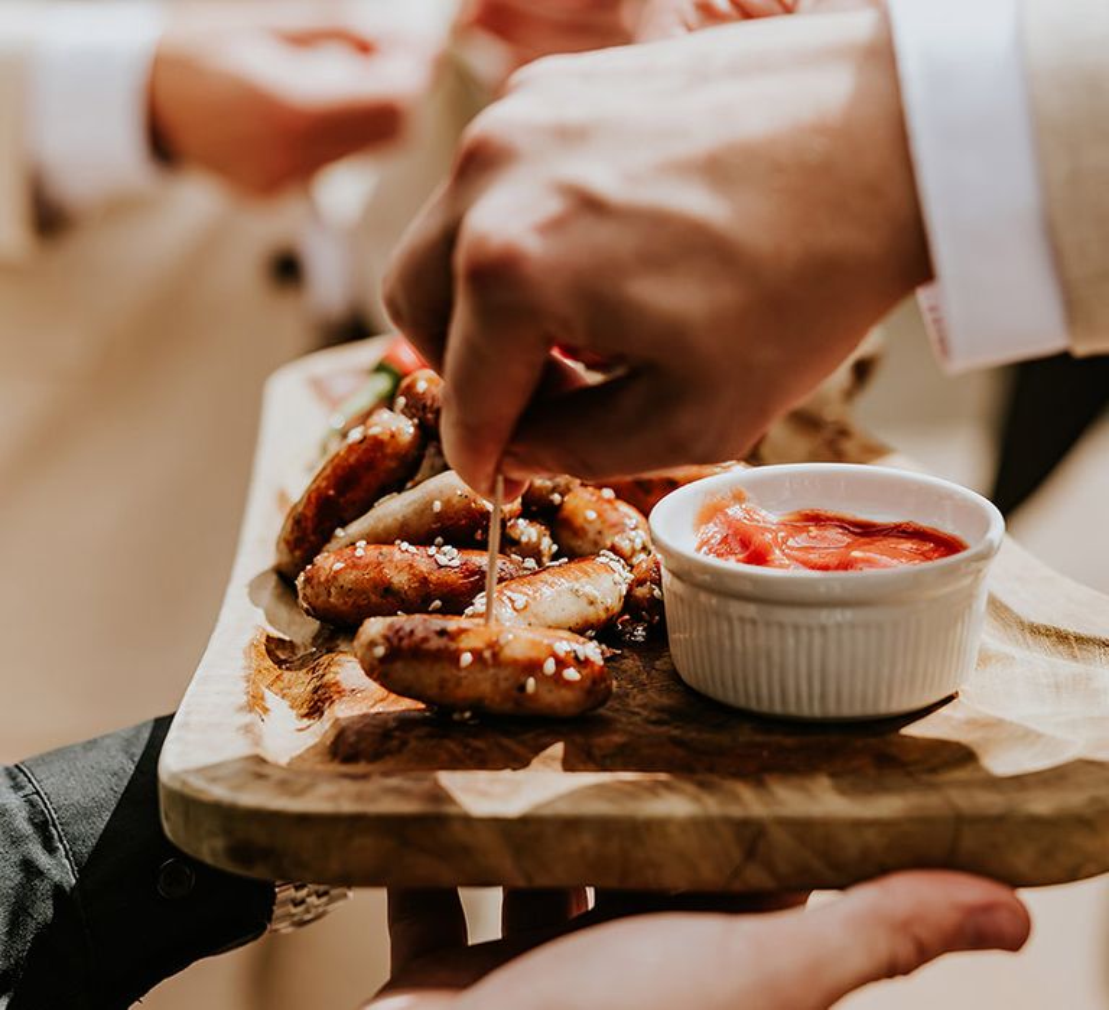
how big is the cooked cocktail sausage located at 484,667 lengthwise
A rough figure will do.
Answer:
2 in
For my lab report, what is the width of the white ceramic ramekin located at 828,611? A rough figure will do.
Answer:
3 in
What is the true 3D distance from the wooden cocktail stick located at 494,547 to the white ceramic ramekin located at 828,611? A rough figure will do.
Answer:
3 in
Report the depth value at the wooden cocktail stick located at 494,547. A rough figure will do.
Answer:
16 in
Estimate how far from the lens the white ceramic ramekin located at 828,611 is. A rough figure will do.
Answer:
16 in
